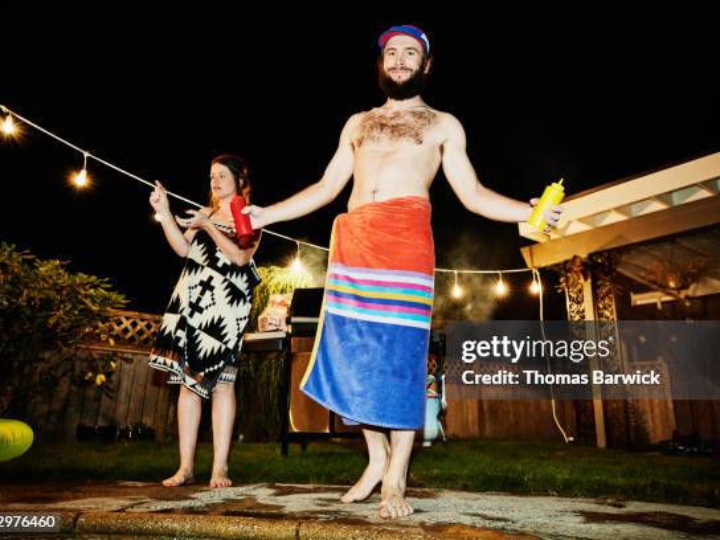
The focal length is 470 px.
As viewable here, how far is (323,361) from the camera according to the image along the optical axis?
6.55 feet

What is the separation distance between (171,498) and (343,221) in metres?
1.35

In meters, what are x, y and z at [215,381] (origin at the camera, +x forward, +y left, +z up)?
(2.52, 0.77, -0.60)

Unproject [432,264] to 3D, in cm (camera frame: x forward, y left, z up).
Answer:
(201, -31, 3)

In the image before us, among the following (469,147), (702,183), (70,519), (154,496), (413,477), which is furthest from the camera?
(469,147)

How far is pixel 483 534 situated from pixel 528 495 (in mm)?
1273

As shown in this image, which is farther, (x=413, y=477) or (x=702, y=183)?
(x=702, y=183)

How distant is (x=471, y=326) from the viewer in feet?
37.1

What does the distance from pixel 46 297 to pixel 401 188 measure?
4629 millimetres

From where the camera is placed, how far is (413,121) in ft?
7.10

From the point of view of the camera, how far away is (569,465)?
372 centimetres

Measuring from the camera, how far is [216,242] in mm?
2444

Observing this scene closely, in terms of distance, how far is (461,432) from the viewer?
871 cm

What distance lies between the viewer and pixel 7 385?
541cm

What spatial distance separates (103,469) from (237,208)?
2.11 metres

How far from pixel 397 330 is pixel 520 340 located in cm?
939

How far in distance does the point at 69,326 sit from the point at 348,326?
460 cm

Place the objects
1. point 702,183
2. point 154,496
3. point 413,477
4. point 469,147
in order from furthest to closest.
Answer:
point 469,147 → point 702,183 → point 413,477 → point 154,496

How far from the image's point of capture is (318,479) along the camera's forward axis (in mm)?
2737

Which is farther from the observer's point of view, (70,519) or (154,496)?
(154,496)

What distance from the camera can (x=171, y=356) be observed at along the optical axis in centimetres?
248

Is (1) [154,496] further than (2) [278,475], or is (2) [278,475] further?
(2) [278,475]

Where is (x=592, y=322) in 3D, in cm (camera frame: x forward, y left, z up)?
(737, -371, -83)
